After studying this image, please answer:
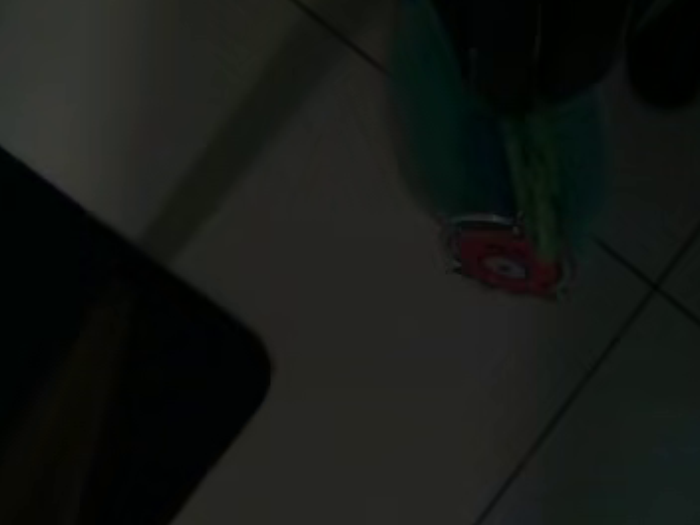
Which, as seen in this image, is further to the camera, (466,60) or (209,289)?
(209,289)

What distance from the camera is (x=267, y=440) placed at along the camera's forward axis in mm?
702

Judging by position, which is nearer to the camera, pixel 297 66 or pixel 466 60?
pixel 466 60

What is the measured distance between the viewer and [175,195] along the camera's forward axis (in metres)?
0.667

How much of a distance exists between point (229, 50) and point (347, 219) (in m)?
0.167

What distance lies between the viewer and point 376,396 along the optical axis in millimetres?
689

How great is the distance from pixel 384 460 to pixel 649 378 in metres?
0.239

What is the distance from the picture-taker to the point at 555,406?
678mm

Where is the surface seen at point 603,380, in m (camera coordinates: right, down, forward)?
(0.218, 0.103, 0.669)

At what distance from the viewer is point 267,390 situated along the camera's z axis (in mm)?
694

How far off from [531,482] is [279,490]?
218 millimetres

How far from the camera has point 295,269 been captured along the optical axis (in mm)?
674

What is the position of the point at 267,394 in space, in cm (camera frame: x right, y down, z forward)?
(-6.8, 11.0, 69.5)

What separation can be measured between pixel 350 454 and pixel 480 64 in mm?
642

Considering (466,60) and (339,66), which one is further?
(339,66)

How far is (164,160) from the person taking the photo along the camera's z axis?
663 mm

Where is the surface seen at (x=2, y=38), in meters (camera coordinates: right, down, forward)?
(-0.274, -0.179, 0.655)

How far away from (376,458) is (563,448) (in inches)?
6.37

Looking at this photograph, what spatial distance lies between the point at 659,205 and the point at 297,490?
393 mm

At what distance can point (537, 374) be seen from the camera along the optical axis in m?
0.674

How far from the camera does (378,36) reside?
638 mm
